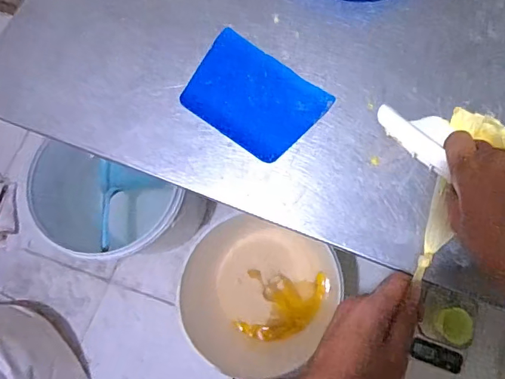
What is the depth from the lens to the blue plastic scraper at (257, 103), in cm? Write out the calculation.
Edges: (199, 63), (305, 133)
Actual size across the line of sight ≈ 12.4 cm
Size in the image = √((305 - 199)² + (133 - 63)²) = 127 px
Focal length ≈ 450 px
Depth = focal length × actual size / size in the image = 450 × 12.4 / 127 = 43.9 cm
